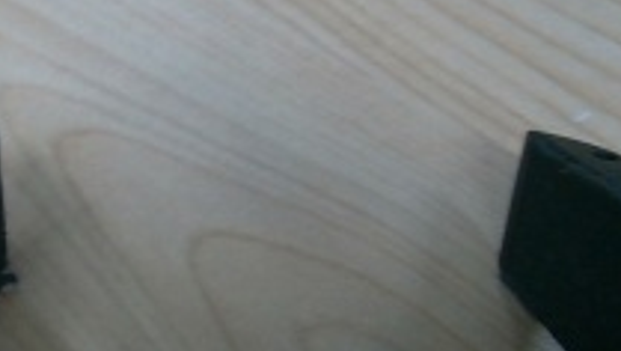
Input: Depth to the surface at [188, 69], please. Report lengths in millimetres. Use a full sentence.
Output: The distance from the camera to the surface at [188, 69] is 120 millimetres.
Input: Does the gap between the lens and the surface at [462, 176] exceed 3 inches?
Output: Yes.
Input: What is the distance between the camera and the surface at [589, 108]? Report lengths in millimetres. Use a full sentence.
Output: The camera sees the surface at [589, 108] at a depth of 129 millimetres.
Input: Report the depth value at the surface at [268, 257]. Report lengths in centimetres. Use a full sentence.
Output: The surface at [268, 257] is at a depth of 10.8 centimetres.
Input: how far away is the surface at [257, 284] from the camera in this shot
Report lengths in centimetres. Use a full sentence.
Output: The surface at [257, 284] appears at a camera distance of 10.6 centimetres.
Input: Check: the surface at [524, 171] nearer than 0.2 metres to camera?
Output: Yes.
